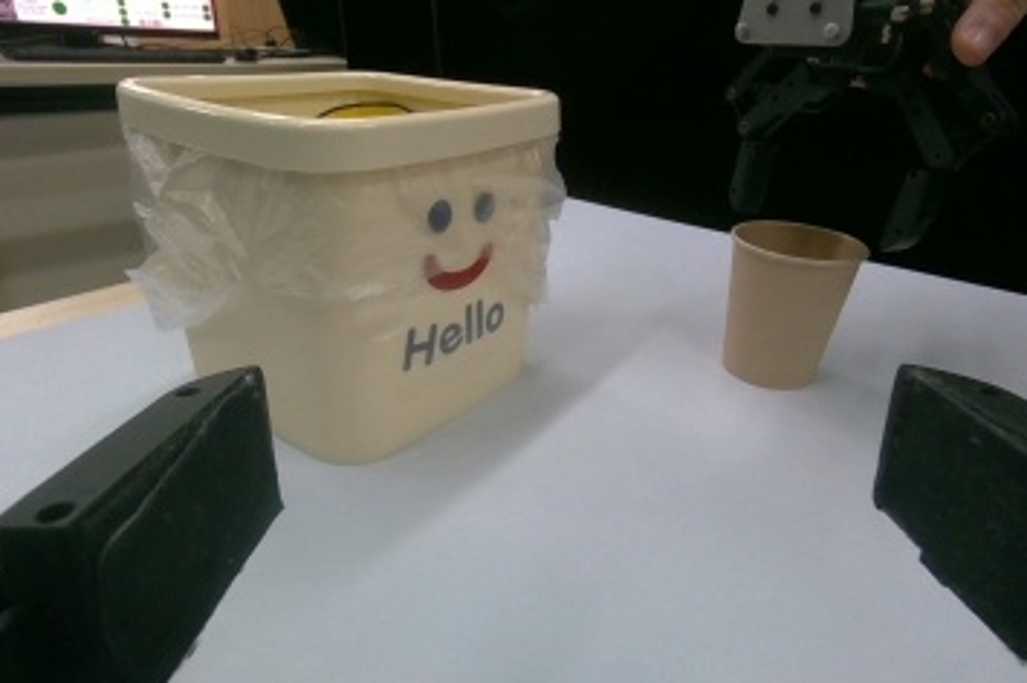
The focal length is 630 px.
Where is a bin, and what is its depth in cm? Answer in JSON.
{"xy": [348, 195], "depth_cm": 22.7}
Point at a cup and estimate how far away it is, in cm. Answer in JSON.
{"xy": [765, 322], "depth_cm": 34.1}
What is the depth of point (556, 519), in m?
0.26
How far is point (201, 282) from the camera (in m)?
0.29
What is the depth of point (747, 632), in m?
0.21
